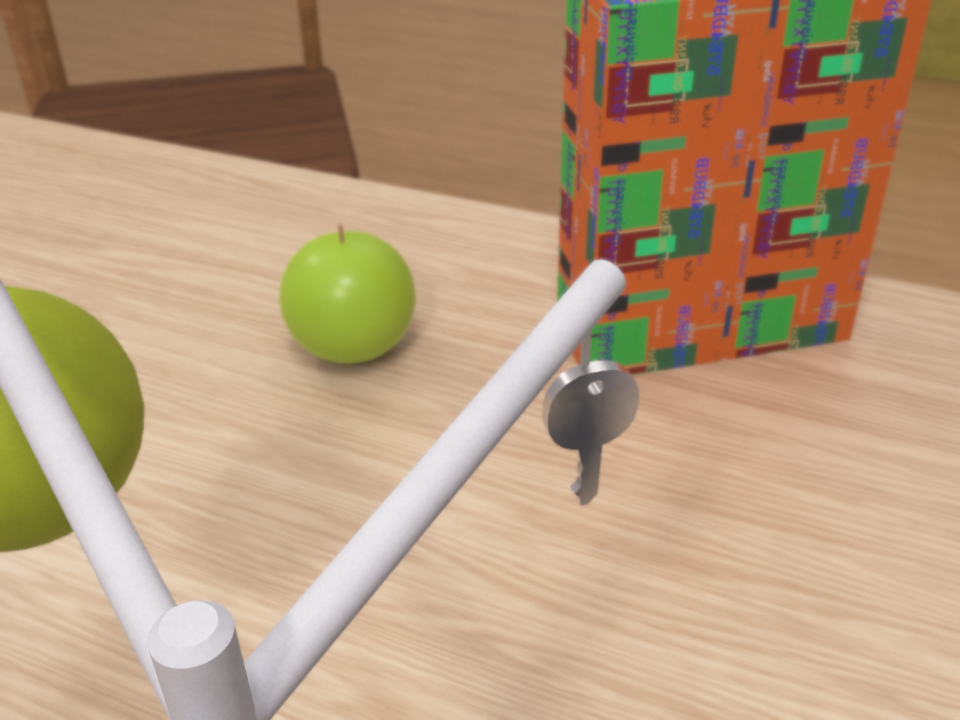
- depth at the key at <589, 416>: 23.5 centimetres
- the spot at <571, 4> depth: 48.1 centimetres
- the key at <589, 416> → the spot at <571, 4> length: 30.5 centimetres
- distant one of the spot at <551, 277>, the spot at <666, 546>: the spot at <551, 277>
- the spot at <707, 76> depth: 46.3 centimetres
